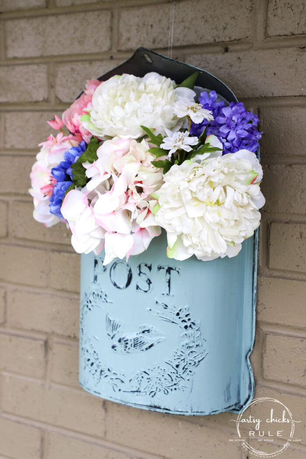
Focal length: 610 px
measured distance the blue flower cluster located at column 64, row 177 to the white peony located at column 210, row 204: 17.3 cm
the flower arrangement camera distance: 63.3 cm
measured depth of the white ruffled flower located at column 124, row 195: 62.7 cm
